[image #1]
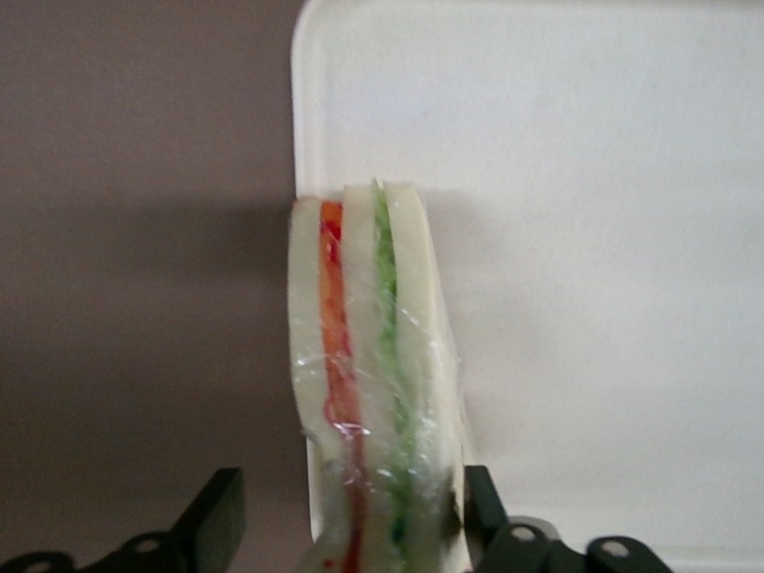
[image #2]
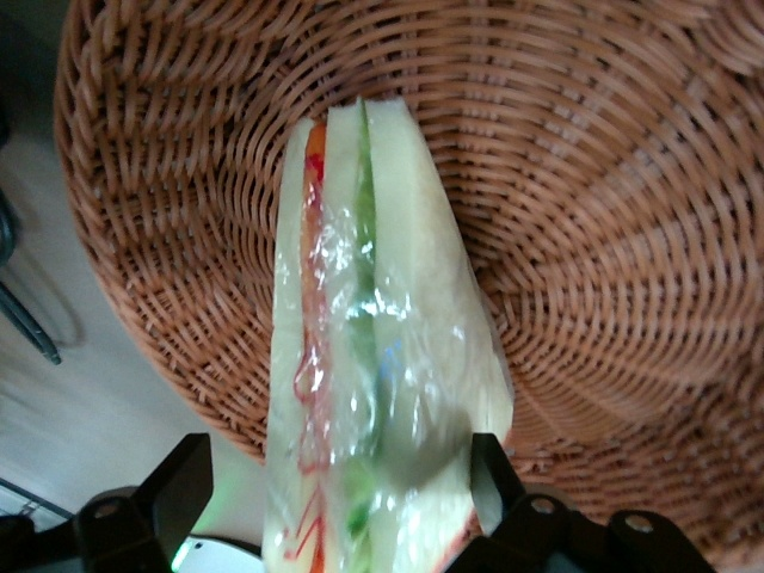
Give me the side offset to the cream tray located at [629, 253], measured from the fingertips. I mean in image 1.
right by 9.9 cm
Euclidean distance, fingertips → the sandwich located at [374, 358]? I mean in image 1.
4.6 cm
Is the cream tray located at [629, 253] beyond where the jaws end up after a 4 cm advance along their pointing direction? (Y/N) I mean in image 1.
Y
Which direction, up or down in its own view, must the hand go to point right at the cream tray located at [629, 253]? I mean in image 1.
up
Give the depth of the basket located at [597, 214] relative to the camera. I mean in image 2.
15.6 cm
